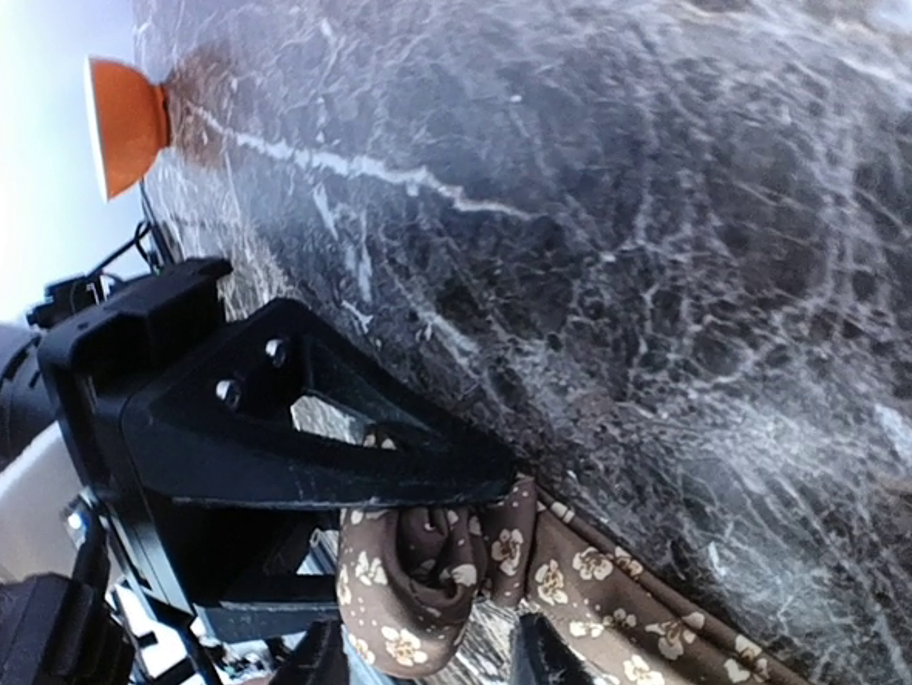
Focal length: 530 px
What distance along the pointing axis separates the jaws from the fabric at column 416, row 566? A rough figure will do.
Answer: 0.02 m.
